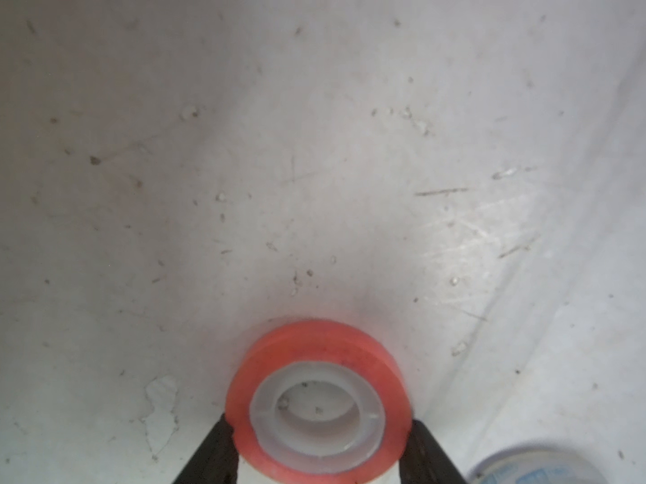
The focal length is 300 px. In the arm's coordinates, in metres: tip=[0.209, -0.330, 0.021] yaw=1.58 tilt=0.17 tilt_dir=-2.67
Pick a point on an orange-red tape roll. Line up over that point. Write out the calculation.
Orange-red tape roll: at (308, 340)
Spot straight below the gripper: (324, 437)
Error right in the image ≈ -0.004 m
Error up in the image ≈ 0.035 m
Image right, in the arm's axes = (cos(yaw), sin(yaw)) = (cos(1.58), sin(1.58)) = (-0.009, 1.000)
Image up, in the arm's axes = (-sin(yaw), cos(yaw)) = (-1.000, -0.009)
Move = error right × image right + error up × image up = -0.004 × (-0.009, 1.000) + 0.035 × (-1.000, -0.009) = (-0.035, -0.004) m
New position = tip + move = (0.209, -0.330) + (-0.035, -0.004) = (0.174, -0.334) m
Distance to move = √((-0.035)² + (-0.004)²) = 0.035 m
Lined up to begin with (within 0.02 m)? 0.035 ≥ 0.02, so no
